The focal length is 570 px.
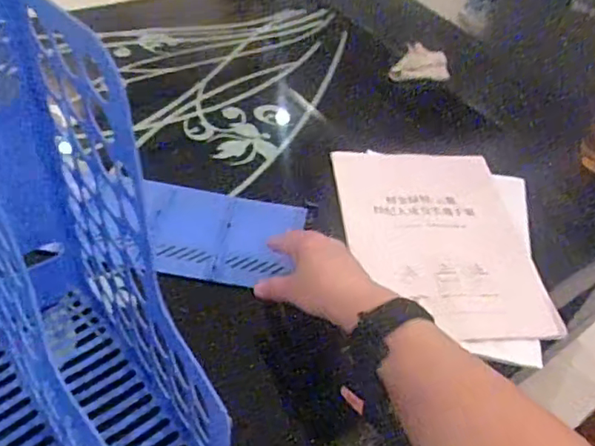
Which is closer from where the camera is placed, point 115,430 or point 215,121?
point 115,430

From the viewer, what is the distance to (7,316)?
50.2 cm

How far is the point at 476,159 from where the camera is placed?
0.744 meters

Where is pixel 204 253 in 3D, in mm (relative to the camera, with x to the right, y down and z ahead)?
(-97, 32, 605)

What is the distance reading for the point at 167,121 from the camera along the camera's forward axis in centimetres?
75.9

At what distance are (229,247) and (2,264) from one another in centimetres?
21.1

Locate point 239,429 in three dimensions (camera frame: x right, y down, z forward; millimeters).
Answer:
(-55, 198, 554)

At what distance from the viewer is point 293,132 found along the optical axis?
0.765m

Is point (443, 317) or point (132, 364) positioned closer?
point (132, 364)

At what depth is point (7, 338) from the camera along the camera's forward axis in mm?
497

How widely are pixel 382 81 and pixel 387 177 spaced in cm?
23.3

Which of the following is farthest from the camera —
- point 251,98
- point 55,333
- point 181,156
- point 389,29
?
point 389,29

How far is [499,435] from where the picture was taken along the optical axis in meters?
0.340

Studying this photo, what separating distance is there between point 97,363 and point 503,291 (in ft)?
1.313

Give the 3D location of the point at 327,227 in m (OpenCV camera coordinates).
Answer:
(0.034, 0.005, 0.646)

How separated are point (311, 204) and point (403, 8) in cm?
50.2

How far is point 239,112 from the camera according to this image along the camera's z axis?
788 mm

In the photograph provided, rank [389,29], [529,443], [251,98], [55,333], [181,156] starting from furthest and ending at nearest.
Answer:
[389,29] > [251,98] > [181,156] > [55,333] > [529,443]

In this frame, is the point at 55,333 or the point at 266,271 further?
the point at 266,271

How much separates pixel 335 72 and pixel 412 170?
257mm

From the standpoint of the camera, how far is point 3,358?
491 millimetres

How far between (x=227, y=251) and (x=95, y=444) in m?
0.228

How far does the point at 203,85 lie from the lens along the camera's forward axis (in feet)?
2.708
